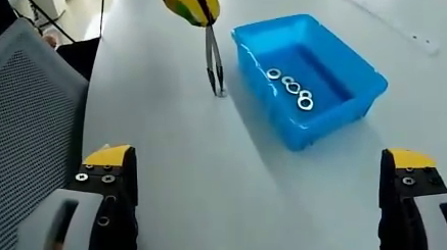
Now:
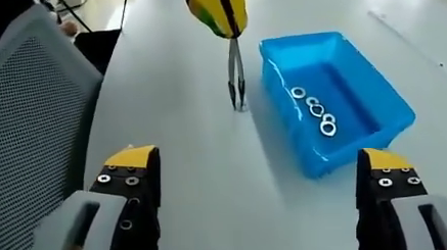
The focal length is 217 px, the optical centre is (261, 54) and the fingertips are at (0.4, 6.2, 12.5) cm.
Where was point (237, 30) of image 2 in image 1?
[212, 18]
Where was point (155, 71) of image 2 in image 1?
[137, 71]
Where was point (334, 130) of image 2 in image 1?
[312, 104]
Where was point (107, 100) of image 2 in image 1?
[95, 104]
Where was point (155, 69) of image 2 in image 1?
[137, 70]
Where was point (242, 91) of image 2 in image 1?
[220, 77]
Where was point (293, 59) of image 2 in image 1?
[266, 43]
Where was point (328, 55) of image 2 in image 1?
[300, 36]
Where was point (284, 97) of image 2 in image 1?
[260, 78]
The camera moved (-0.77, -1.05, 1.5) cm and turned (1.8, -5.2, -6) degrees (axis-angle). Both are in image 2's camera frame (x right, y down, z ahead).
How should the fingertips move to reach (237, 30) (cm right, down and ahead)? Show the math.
In image 1: (212, 18)
Lens distortion: small
Corrected for the turn = (212, 18) rotated by (-1.8, 5.2, 6) degrees = (236, 22)
Parallax in y = 22 - 30 = -8 px, too small to triangulate
Estimated depth ≈ 17.4 cm
Right of the camera = (x - centre x) · depth / focal length = (237 - 261) · 17.4 / 217 = -1.9 cm
Down from the camera = (y - centre y) · depth / focal length = (30 - 54) · 17.4 / 217 = -1.9 cm
Offset = (right, down, depth) - fingertips = (-1.9, -1.9, 17.4) - (0.4, 6.2, 12.5) = (-2.3, -8.1, 4.9) cm
Between the fingers? no
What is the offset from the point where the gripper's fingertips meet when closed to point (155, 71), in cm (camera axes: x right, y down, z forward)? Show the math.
In image 1: (137, 71)
Lens distortion: too large to triangulate
Estimated depth ≈ 28.7 cm
Right of the camera ≈ -15.2 cm
Down from the camera ≈ 2.5 cm
Offset = (right, down, depth) - fingertips = (-15.2, 2.5, 28.7) - (0.4, 6.2, 12.5) = (-15.6, -3.7, 16.2) cm
Between the fingers? no
